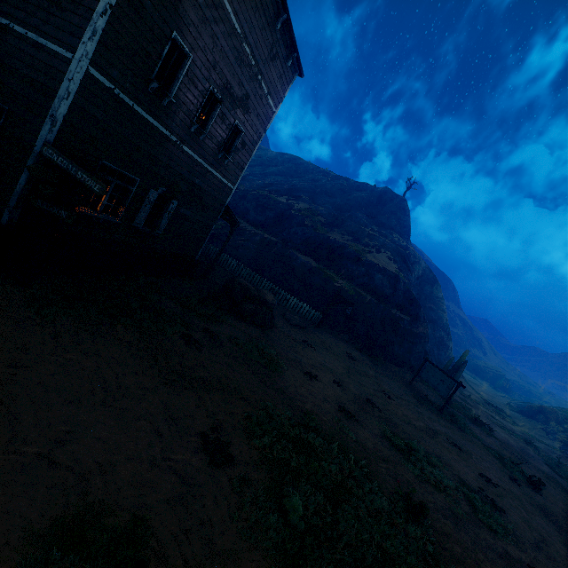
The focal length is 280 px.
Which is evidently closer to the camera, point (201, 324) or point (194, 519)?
point (194, 519)

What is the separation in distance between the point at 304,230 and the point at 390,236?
627 inches

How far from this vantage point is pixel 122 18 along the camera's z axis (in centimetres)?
629

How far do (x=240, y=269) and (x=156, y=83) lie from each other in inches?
532

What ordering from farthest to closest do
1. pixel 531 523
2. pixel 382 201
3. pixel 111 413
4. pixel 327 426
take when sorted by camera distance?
pixel 382 201 > pixel 531 523 > pixel 327 426 > pixel 111 413

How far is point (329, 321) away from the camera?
20.9 metres

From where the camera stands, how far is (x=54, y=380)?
477 cm

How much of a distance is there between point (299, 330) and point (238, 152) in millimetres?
9932

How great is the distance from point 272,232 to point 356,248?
9.09 meters

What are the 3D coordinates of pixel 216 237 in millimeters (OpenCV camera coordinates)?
(-5954, -4086, 24906)

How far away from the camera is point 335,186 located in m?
47.9

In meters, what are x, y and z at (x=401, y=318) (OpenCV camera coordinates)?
(9.98, 2.90, 24.11)

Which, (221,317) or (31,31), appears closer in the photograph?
(31,31)

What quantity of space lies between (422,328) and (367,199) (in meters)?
28.2

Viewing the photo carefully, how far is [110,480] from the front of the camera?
385 cm

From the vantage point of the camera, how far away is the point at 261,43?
10.2m

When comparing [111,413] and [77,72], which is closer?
[111,413]

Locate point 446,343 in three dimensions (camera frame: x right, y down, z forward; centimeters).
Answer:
(2344, 862, 4088)

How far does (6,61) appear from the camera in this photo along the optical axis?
6551 mm

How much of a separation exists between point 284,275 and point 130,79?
55.2 feet

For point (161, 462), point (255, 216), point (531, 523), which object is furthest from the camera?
point (255, 216)

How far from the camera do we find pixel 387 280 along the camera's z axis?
26.7 meters

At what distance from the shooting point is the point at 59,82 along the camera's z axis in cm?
619
